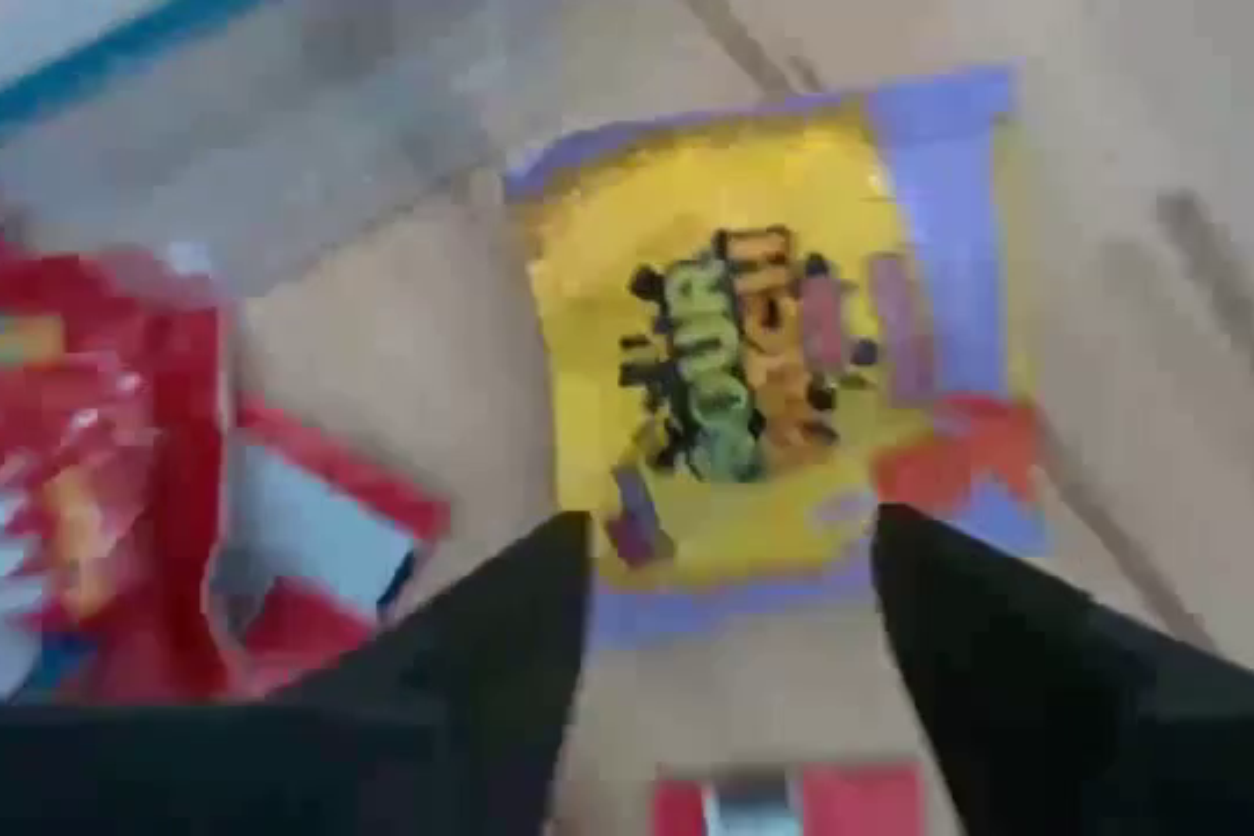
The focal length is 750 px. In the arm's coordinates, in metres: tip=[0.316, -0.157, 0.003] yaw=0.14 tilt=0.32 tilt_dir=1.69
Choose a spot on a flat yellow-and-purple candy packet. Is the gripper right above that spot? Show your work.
Flat yellow-and-purple candy packet: pixel (772, 361)
Going straight down, the gripper lands at: (735, 527)
Error right in the image ≈ 0.006 m
Error up in the image ≈ 0.027 m
Image right, in the arm's axes = (cos(yaw), sin(yaw)) = (cos(0.14), sin(0.14)) = (0.990, 0.140)
Image up, in the arm's axes = (-sin(yaw), cos(yaw)) = (-0.140, 0.990)
Move = error right × image right + error up × image up = 0.006 × (0.990, 0.140) + 0.027 × (-0.140, 0.990) = (0.002, 0.028) m
New position = tip + move = (0.316, -0.157) + (0.002, 0.028) = (0.318, -0.129) m
Distance to move = √(0.002² + 0.028²) = 0.028 m
Lined up (within 0.02 m)? 0.028 ≥ 0.02, so no
